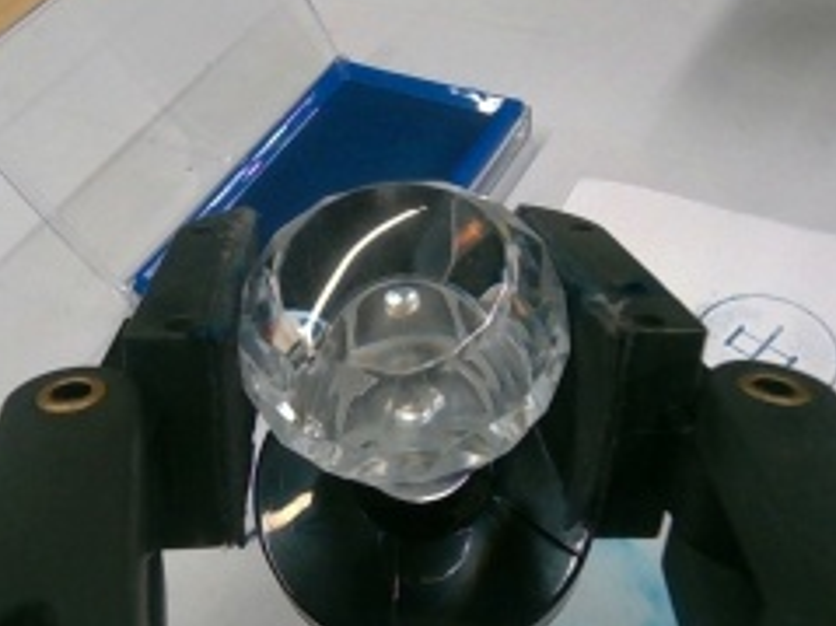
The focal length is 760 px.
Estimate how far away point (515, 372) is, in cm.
8.9
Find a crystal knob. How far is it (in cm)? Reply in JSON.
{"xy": [421, 400], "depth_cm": 8.7}
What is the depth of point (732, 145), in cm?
26.9
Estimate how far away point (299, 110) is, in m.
0.299
